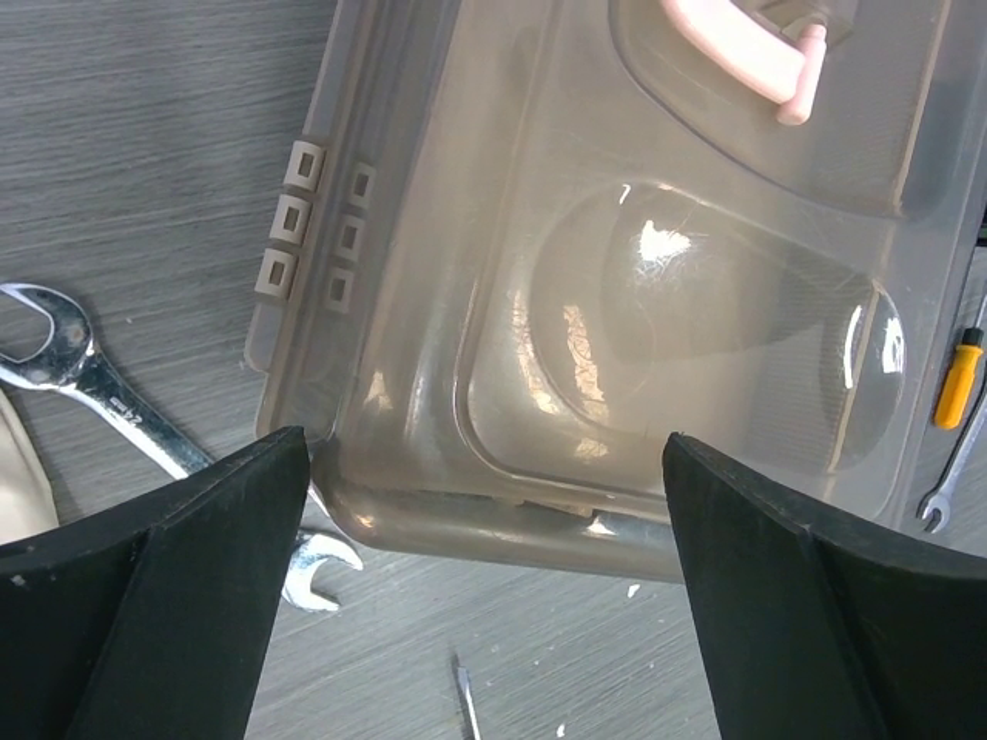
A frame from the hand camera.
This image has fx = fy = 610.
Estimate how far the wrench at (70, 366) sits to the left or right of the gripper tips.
7.8 inches left

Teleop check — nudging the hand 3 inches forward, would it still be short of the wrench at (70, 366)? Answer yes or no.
yes

